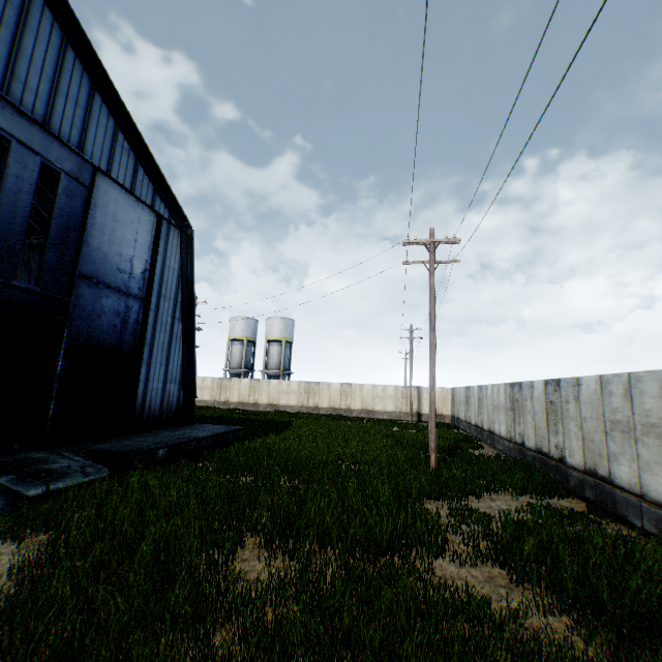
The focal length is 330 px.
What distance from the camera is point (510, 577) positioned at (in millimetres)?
5504

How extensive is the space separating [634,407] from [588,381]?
6.65 feet

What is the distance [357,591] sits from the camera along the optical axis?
484 centimetres

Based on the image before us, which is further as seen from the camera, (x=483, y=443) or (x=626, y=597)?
(x=483, y=443)

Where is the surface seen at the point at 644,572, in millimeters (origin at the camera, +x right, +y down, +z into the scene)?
(5105, 3928, 5383)

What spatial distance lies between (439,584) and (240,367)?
145 feet

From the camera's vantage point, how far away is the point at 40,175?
1725cm

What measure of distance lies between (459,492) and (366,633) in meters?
7.46

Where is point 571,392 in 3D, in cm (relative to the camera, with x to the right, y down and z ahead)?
(793, 203, 1091)

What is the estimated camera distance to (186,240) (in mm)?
18734

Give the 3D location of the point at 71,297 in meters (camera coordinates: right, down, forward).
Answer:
(-9.42, -1.22, 12.04)

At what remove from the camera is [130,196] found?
14852 millimetres

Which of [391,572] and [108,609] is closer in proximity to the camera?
[108,609]

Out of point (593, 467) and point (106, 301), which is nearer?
point (593, 467)

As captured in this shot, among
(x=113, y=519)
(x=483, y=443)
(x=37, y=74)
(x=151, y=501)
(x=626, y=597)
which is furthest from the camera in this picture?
(x=483, y=443)

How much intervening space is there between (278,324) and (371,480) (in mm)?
37625

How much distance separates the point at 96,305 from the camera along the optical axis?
521 inches

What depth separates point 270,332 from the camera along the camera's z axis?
46.5m

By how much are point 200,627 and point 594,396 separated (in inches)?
432

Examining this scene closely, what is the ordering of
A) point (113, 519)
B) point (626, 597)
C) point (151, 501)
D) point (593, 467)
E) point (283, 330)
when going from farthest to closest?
point (283, 330) > point (593, 467) > point (151, 501) > point (113, 519) > point (626, 597)

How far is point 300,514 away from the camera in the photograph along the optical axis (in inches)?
289

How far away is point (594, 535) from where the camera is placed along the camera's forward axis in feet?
20.2

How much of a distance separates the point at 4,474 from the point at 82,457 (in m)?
2.18
